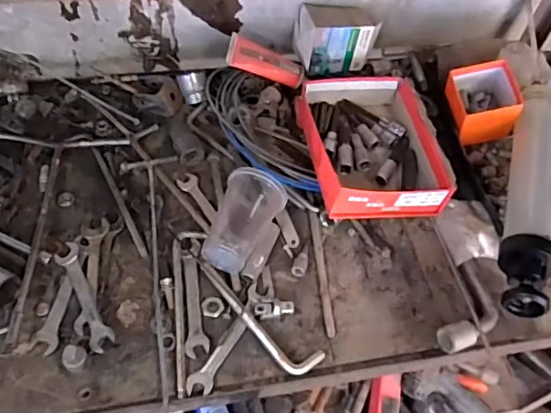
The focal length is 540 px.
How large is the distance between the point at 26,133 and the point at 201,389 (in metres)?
0.425

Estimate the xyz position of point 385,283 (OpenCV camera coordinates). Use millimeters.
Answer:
(135, 95, 661)

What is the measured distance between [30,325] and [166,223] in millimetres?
192

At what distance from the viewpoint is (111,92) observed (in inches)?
31.24

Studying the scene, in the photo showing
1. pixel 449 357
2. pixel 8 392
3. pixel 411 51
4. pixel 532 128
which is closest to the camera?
pixel 8 392

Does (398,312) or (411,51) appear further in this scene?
(411,51)

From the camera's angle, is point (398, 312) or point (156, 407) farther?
point (398, 312)

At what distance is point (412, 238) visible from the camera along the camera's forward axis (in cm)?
70.2

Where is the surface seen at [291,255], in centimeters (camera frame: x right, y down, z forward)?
(2.0, 6.1, 66.8)

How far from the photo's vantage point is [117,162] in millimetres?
723

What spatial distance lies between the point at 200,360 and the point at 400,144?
0.399 m

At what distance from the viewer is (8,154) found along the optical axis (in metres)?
0.711

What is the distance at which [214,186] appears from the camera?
0.716 meters

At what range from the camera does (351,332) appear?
2.036 feet

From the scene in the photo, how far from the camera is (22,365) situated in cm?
56.5

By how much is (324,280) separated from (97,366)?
274 mm

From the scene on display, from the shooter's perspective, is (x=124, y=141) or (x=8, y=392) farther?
(x=124, y=141)

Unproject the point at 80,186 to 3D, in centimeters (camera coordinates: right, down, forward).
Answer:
(-25.4, -2.6, 70.2)

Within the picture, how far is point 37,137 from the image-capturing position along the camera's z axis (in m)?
0.734

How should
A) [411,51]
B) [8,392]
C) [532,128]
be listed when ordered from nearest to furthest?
[8,392], [532,128], [411,51]

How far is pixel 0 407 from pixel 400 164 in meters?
0.556

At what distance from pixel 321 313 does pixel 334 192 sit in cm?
14.5

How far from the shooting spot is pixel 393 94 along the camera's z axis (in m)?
0.799
